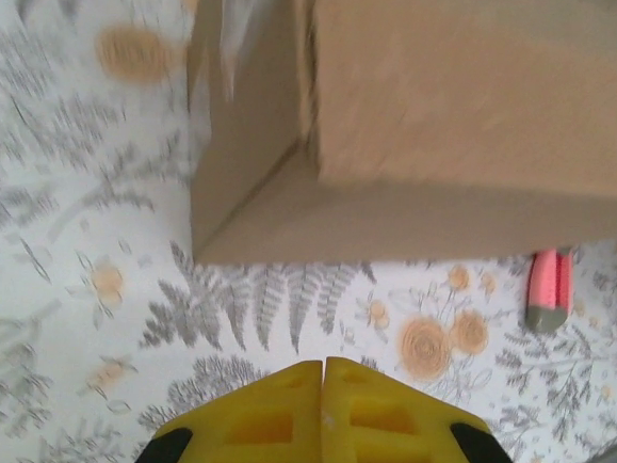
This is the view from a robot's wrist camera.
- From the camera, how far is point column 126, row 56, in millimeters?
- It's 236 millimeters away.
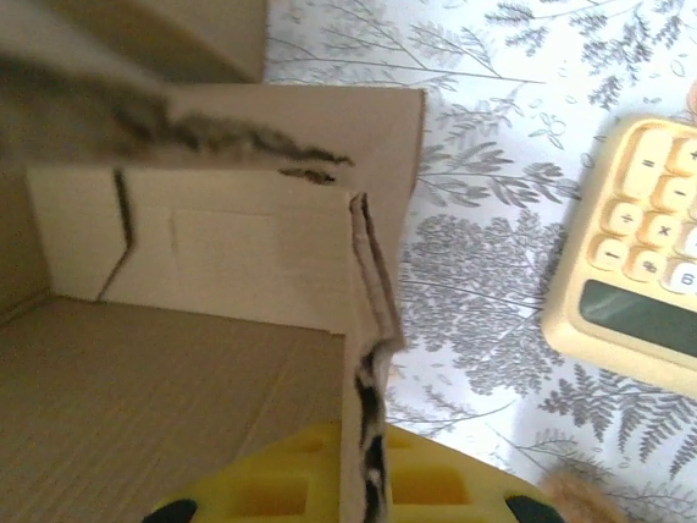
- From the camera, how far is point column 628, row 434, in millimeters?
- It's 272 millimeters away.
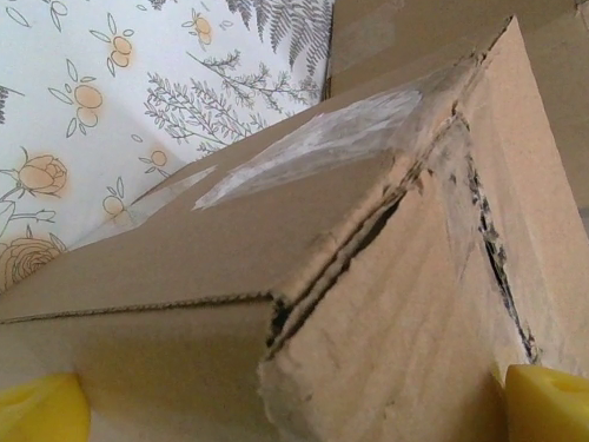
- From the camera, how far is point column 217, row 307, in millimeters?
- It's 61 millimeters away.
